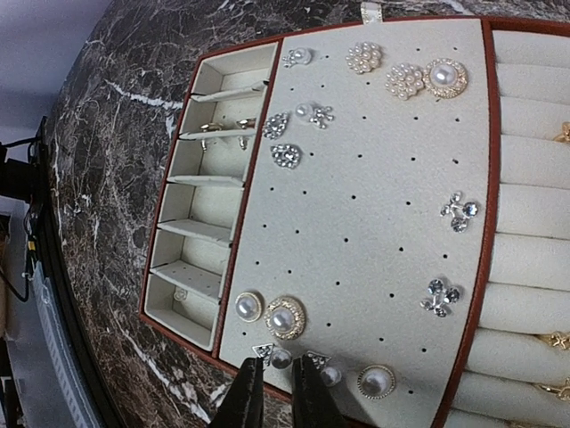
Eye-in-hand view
The pearl stud @ (x=286, y=314): still ahead of the fingertips after they advance 40 millimetres in the direction they face? -> No
Tell me whether the hand should shift up or down, as the wrist camera sees it, to point at the pearl stud @ (x=286, y=314). -> Up
The pearl stud @ (x=286, y=314), left or right of the fingertips, and how much? A rough figure will do. Spell it out. -> Right: three millimetres
